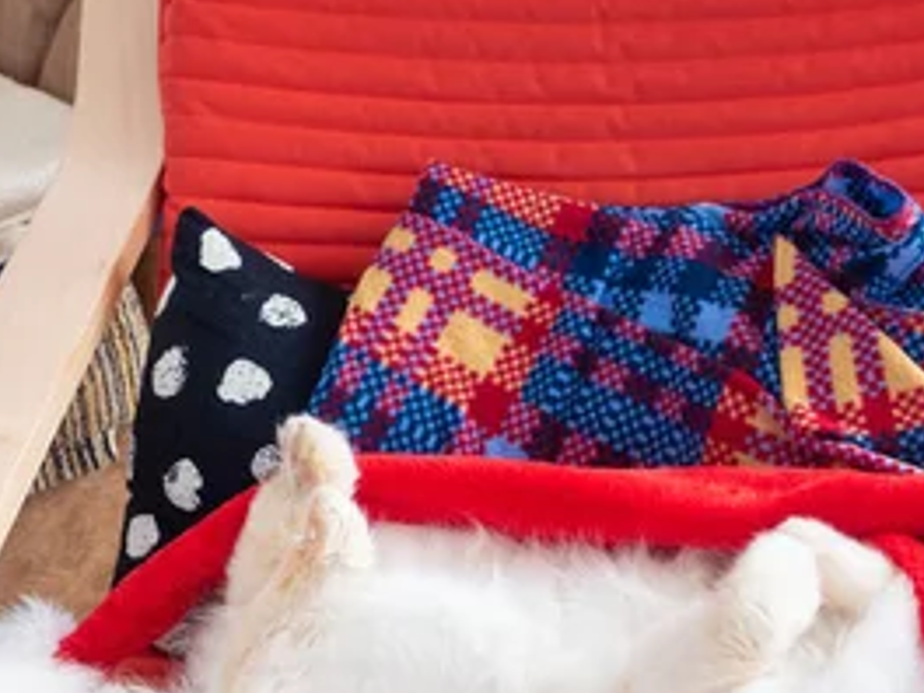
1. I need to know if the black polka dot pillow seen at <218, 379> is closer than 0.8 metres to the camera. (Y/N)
N
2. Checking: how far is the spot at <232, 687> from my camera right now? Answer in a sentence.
The estimated depth of the spot at <232, 687> from the camera is 1.80 metres.
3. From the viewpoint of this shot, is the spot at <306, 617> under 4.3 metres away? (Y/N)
Y
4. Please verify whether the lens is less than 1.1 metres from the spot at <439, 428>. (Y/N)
N
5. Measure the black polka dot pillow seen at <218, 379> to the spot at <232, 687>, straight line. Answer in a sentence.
The segment joining the black polka dot pillow seen at <218, 379> and the spot at <232, 687> has a length of 0.23 metres.
